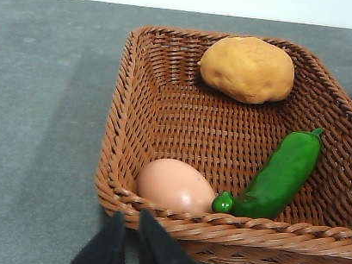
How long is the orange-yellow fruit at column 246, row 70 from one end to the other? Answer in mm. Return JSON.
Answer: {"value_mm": 91}
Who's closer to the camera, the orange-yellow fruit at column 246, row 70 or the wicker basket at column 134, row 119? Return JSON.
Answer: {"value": "wicker basket"}
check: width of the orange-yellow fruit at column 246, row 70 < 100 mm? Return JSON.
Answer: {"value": true}
